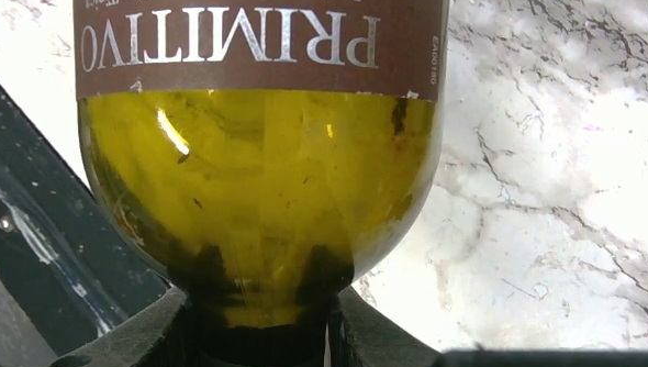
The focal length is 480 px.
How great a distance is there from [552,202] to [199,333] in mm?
179

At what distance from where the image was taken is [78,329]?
0.333 m

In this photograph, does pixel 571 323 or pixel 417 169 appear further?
pixel 571 323

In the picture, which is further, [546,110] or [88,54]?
[546,110]

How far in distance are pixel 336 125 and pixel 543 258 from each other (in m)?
0.189

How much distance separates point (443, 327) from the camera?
9.70 inches

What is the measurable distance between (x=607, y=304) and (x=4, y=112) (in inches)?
15.59

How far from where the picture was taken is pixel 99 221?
31.7 centimetres

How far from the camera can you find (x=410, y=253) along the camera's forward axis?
248 millimetres

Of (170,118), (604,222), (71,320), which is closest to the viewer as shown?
(170,118)

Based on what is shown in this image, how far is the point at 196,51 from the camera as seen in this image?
0.218ft

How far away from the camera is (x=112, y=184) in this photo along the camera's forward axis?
0.078 m

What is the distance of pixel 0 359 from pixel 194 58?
42.7 centimetres

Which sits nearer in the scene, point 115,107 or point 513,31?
point 115,107

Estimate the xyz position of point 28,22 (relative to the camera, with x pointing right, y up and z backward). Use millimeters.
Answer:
(-203, 111, -316)

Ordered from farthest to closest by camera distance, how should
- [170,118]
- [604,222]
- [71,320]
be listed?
[71,320] > [604,222] > [170,118]

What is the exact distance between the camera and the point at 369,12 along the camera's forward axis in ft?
0.235

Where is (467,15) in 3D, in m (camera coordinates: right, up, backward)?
(0.065, 0.076, -0.226)

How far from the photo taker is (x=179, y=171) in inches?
2.81

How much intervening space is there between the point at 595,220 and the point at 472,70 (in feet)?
0.282

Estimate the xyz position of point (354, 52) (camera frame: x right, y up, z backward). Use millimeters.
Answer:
(4, 19, -71)

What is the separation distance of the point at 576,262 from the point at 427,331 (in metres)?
0.078

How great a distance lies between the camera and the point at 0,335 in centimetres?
36.5
